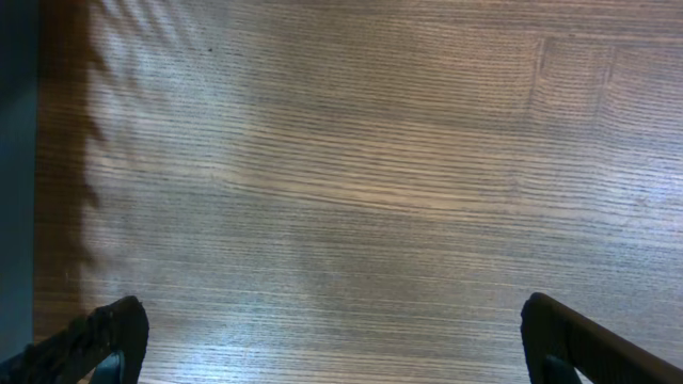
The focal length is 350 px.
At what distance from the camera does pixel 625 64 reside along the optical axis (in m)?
0.180

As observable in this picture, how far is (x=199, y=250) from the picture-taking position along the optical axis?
0.196 m

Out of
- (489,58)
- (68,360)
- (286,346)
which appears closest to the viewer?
(68,360)

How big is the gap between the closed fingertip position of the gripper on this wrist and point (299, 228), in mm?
102

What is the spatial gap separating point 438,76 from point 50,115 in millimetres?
211

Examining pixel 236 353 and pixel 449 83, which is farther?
pixel 236 353

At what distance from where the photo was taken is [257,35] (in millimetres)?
181

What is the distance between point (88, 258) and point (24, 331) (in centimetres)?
5.6

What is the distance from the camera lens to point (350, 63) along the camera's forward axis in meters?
0.182

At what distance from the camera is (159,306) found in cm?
20.1

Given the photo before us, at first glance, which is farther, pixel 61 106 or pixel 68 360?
pixel 61 106

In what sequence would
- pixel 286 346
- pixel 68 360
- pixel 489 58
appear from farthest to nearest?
pixel 286 346, pixel 489 58, pixel 68 360

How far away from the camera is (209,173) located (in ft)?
0.625

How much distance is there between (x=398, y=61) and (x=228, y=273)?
5.90 inches

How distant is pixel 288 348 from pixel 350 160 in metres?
0.116

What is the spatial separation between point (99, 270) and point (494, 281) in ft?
0.746

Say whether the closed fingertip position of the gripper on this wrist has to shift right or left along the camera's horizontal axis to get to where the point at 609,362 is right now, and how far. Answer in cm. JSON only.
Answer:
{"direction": "right", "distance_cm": 5.1}

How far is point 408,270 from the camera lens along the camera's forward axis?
196 millimetres

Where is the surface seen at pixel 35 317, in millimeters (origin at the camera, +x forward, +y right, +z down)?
(203, -181, 74)

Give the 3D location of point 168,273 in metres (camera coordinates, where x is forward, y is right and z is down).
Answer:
(0.198, -0.100, 0.047)

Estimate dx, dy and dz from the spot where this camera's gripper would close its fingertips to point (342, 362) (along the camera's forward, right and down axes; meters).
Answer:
(0.109, 0.001, 0.066)

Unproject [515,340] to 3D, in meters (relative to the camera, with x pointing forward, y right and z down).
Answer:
(0.091, 0.046, 0.039)

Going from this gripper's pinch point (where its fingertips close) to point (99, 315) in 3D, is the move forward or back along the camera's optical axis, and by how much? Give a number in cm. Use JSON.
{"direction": "back", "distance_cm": 1.7}

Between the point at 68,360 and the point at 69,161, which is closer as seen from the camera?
the point at 68,360

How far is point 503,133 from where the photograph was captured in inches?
7.31

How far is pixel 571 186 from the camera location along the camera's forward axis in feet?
0.618

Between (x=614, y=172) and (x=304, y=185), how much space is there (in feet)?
0.555
